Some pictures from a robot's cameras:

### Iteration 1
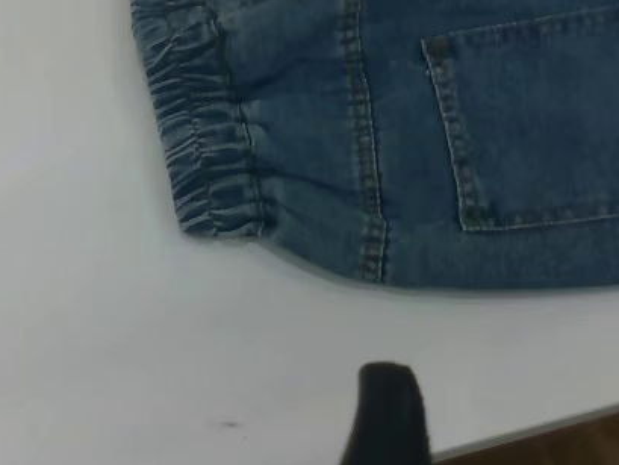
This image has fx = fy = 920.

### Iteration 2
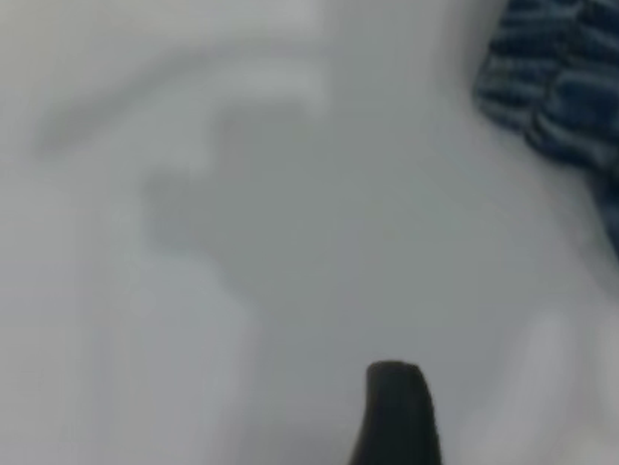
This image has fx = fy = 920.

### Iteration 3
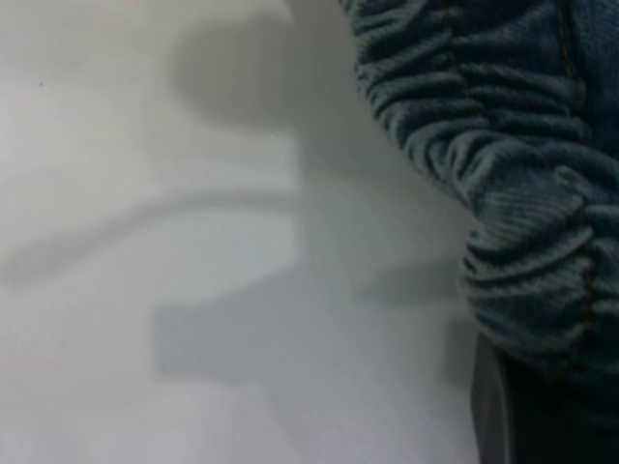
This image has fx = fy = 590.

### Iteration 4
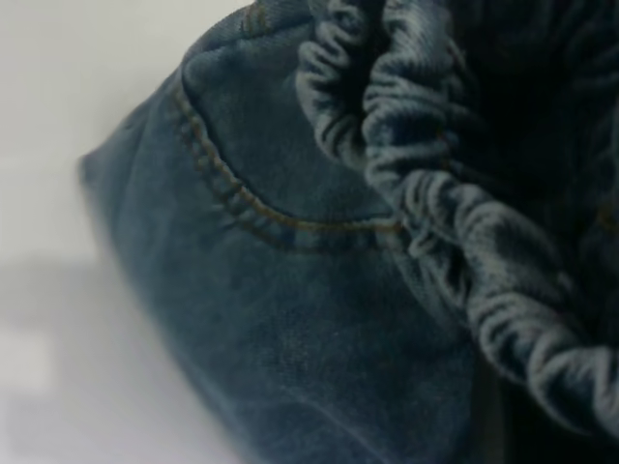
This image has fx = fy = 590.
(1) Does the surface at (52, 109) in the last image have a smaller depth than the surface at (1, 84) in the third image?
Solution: No

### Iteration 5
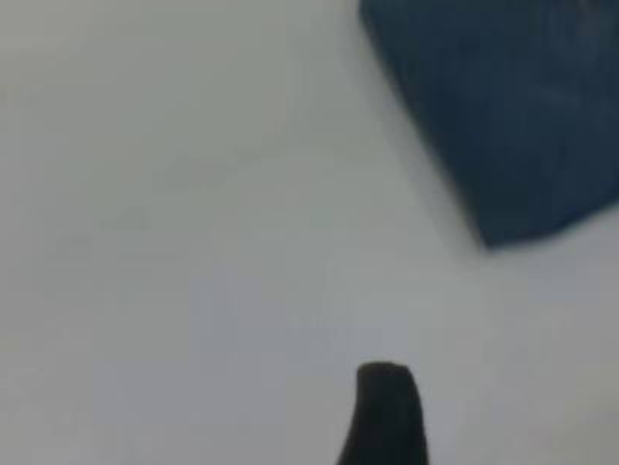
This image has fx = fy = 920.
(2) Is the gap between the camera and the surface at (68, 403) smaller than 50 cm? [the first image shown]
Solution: Yes
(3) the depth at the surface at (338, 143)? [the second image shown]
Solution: About 23.5 cm
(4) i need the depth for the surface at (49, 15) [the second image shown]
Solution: About 23.2 cm
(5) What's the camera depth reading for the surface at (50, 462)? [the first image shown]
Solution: About 36.2 cm
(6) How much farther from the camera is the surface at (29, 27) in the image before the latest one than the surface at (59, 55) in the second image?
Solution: 13.6 cm
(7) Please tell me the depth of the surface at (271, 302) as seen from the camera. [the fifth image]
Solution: About 59.3 cm
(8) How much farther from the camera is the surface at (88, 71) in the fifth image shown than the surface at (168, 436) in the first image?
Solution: 31.3 cm
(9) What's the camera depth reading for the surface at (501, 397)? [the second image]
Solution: About 24.5 cm
